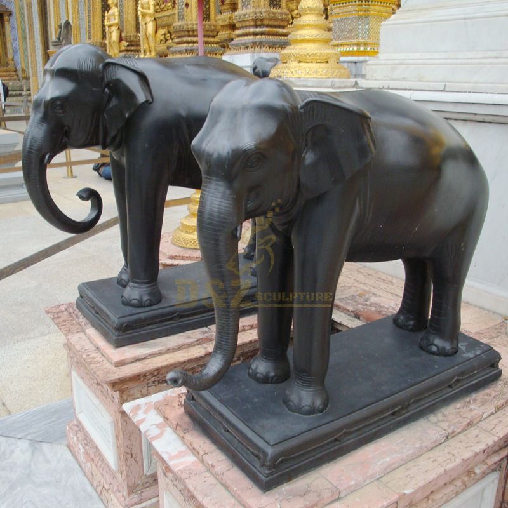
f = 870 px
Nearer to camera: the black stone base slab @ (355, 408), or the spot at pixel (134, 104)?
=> black stone base slab @ (355, 408)
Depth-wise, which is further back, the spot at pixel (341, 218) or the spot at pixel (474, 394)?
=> spot at pixel (474, 394)
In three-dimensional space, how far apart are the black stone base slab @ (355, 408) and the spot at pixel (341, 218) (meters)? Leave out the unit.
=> 0.59
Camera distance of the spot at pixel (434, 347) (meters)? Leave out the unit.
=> 2.97
